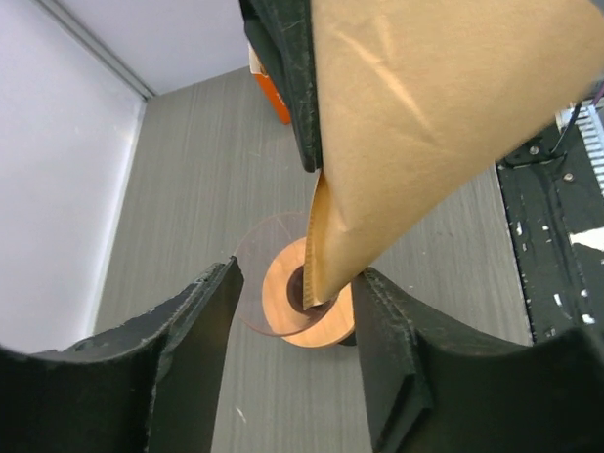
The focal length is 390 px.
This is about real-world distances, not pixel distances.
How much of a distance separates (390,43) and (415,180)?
1.37 inches

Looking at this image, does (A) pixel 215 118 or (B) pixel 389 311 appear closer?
(B) pixel 389 311

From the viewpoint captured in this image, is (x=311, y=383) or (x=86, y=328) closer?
(x=311, y=383)

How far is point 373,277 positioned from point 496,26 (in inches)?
2.97

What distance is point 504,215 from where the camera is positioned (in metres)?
0.496

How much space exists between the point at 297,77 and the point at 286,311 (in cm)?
31.8

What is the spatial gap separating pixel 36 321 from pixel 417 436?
74.4 centimetres

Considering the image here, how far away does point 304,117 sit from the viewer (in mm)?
121

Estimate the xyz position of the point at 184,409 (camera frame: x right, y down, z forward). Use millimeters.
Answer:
(-26, 41, 85)

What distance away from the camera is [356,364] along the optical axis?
0.494 meters

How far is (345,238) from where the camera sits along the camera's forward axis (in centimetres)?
11.9

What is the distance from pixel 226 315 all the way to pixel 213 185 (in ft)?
2.004

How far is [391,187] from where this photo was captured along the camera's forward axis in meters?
0.105

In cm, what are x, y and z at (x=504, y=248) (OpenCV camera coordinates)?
(25.5, 2.8, 48.0)

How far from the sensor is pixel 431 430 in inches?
2.75

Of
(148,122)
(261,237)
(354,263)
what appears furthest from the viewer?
(148,122)

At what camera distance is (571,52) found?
3.17 inches

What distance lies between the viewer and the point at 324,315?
0.387m

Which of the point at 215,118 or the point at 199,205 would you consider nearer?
the point at 199,205

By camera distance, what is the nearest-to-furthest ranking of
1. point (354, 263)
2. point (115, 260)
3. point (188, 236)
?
point (354, 263)
point (188, 236)
point (115, 260)

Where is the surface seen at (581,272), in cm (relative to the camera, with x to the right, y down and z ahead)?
(32.0, 5.3, 43.5)

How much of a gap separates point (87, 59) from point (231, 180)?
437 millimetres

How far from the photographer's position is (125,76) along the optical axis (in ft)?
2.921
